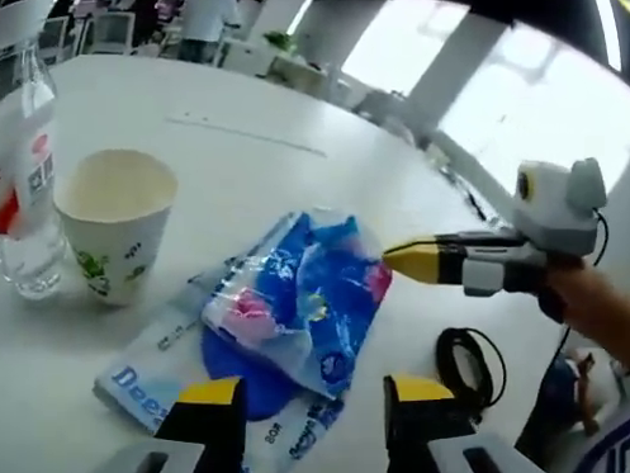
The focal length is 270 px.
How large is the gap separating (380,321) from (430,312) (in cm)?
9.3

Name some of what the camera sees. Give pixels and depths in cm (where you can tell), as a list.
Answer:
- flat blue-and-white packet (174, 373): 11.9 cm
- black cable (468, 373)

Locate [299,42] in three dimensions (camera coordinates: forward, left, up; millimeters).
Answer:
(4433, 266, 3974)

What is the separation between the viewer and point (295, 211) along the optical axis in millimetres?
309

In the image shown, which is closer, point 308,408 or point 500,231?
point 308,408

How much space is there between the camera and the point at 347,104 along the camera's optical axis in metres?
3.033

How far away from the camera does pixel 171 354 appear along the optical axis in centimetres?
12.5

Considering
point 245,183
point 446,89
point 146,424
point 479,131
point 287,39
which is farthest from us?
point 287,39

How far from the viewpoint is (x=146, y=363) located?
111mm

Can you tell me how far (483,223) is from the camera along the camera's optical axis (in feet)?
2.942

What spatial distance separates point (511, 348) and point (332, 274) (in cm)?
40.1

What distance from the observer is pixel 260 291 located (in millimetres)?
162

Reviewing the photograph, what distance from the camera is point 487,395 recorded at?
22.2cm

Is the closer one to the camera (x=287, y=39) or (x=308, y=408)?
(x=308, y=408)

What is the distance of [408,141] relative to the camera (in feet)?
6.165

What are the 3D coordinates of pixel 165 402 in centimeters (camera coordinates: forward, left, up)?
(10.2, 7.6, -8.2)

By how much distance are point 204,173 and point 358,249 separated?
193 millimetres

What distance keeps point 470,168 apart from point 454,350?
2.412 meters
